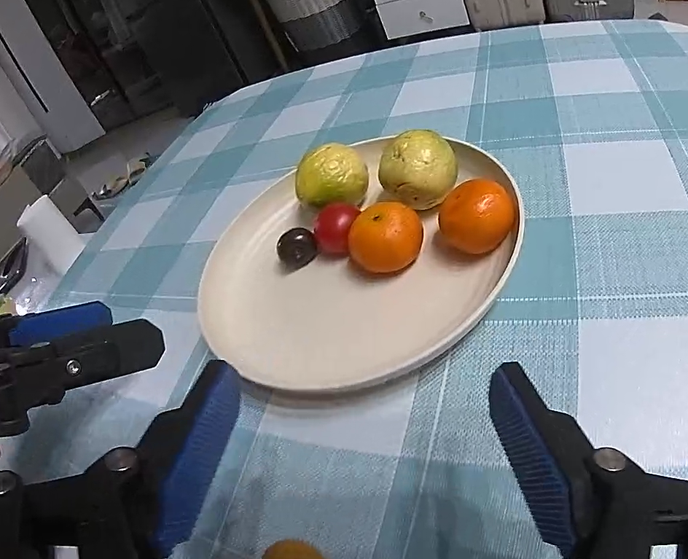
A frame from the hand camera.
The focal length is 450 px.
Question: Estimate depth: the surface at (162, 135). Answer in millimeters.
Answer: 2188 millimeters

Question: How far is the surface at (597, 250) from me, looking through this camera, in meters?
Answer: 0.210 meters

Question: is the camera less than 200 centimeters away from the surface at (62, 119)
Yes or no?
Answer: no

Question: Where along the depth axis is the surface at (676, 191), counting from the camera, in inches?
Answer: 8.3 inches

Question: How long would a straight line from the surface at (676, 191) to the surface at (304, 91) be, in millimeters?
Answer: 437 millimeters

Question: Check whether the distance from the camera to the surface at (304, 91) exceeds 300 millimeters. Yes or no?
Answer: yes

